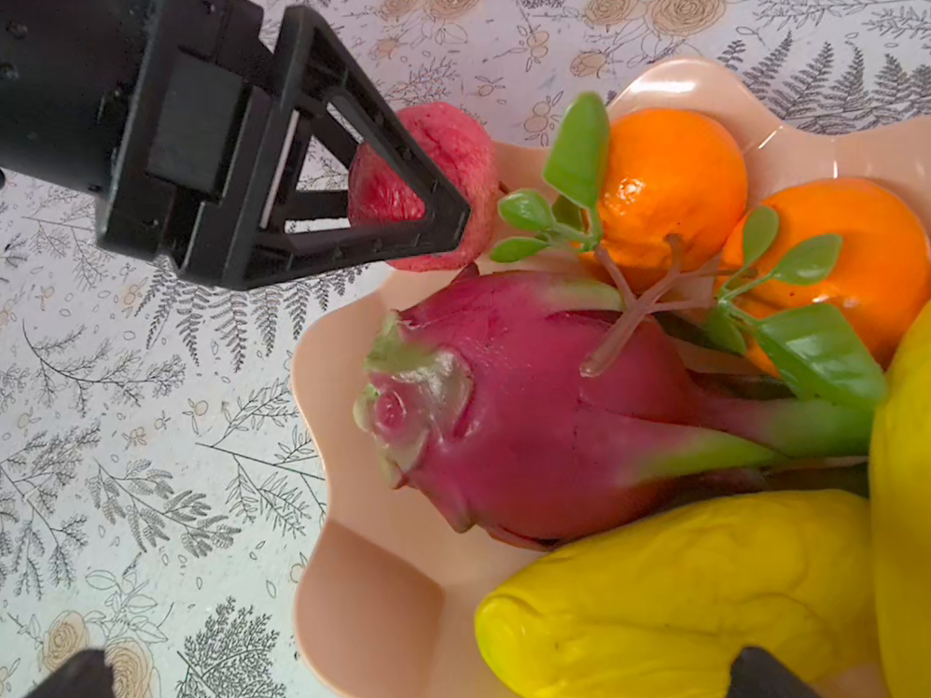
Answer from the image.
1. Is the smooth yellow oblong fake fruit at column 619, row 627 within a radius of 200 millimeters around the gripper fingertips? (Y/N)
Y.
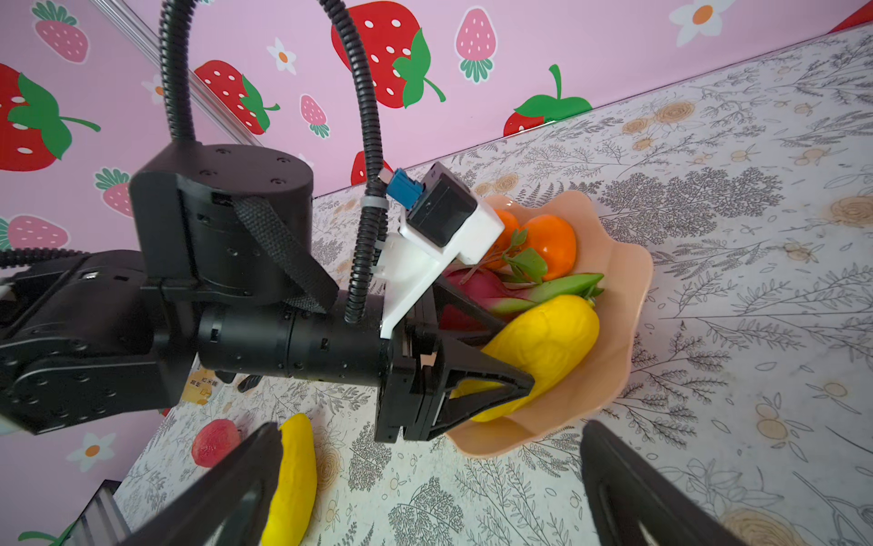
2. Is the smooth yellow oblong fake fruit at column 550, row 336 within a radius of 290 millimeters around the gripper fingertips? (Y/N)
Y.
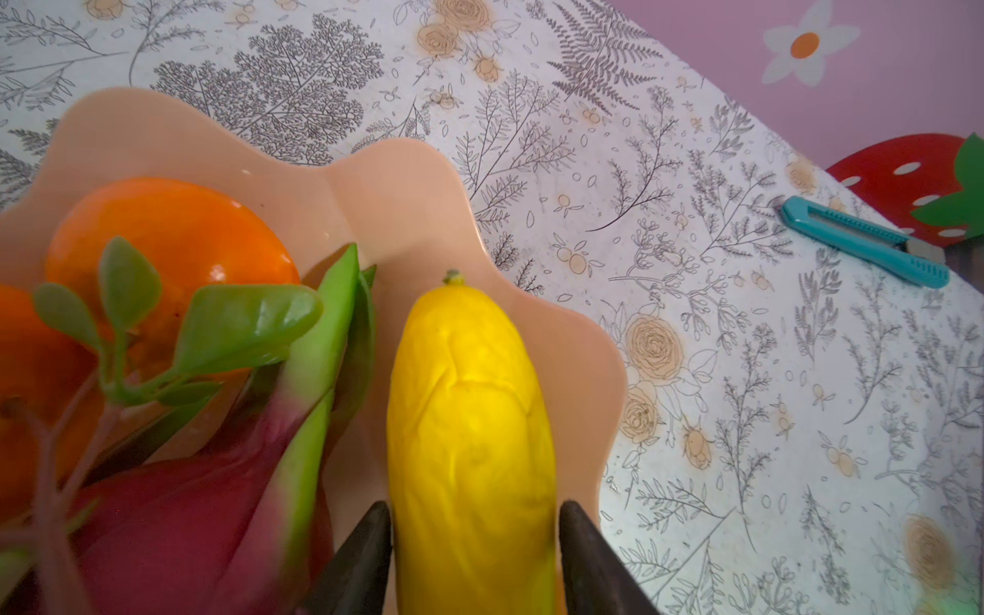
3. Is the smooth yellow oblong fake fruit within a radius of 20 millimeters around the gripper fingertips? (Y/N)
N.
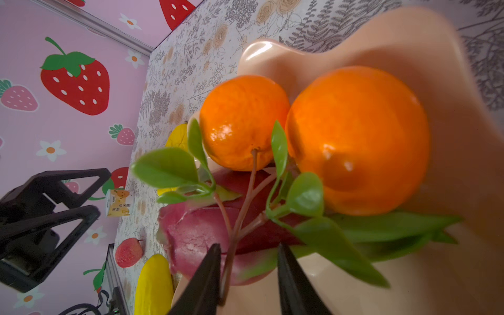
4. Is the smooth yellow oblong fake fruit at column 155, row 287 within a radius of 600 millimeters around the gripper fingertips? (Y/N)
Y.
